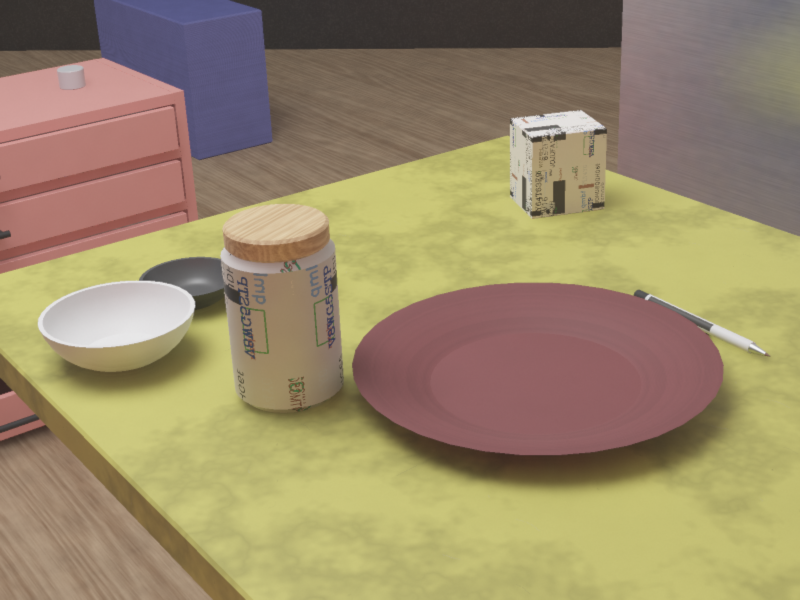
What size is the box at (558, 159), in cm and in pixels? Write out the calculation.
Real span ≈ 9.4 cm
Edges: (558, 113), (558, 215)
Apparent span = 215 - 113 = 102 px
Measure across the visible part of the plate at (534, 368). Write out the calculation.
Real span ≈ 24.3 cm
Edges: (352, 368), (723, 368)
Apparent span = 723 - 352 = 371 px
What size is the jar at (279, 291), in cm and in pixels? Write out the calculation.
Real span ≈ 13.7 cm
Edges: (274, 204), (288, 412)
Apparent span = √((288 - 274)² + (412 - 204)²) = 208 px
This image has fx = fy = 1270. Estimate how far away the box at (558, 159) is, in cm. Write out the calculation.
Depth = focal length · real span / apparent span = 1270 · 9.4 / 102 = 117.0 cm
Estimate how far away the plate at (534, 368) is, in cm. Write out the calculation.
Depth = focal length · real span / apparent span = 1270 · 24.3 / 371 = 83.2 cm
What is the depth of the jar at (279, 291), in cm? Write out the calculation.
Depth = focal length · real span / apparent span = 1270 · 13.7 / 208 = 83.6 cm
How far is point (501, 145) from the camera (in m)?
1.327
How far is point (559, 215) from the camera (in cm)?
113.9
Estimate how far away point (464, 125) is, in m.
3.499
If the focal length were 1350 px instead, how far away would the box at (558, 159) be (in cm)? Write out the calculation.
Depth = focal length · real span / apparent span = 1350 · 9.4 / 102 = 124.4 cm
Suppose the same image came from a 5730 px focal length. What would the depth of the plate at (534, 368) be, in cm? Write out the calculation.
Depth = focal length · real span / apparent span = 5730 · 24.3 / 371 = 375.3 cm
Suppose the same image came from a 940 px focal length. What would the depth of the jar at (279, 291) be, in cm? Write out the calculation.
Depth = focal length · real span / apparent span = 940 · 13.7 / 208 = 61.9 cm
